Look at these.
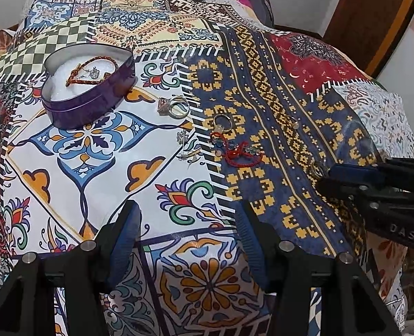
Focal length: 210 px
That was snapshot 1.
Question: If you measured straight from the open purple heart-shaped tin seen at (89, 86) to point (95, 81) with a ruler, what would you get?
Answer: roughly 0.008 metres

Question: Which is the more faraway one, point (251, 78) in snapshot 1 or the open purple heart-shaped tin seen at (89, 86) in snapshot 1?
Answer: point (251, 78) in snapshot 1

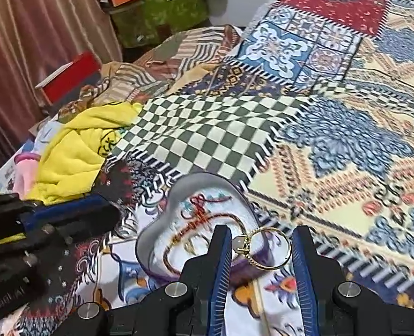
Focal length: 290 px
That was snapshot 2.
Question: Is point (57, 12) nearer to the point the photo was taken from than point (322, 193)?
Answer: no

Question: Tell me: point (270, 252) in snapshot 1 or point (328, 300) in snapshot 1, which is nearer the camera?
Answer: point (328, 300) in snapshot 1

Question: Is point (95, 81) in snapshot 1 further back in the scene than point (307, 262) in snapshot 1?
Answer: yes

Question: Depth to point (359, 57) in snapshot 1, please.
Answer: roughly 1.298 metres

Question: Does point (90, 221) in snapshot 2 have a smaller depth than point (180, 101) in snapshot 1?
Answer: yes

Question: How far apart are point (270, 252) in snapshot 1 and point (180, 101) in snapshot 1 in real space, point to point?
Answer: roughly 0.169 metres

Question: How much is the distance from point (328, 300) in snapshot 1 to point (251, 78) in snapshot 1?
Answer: roughly 0.252 metres

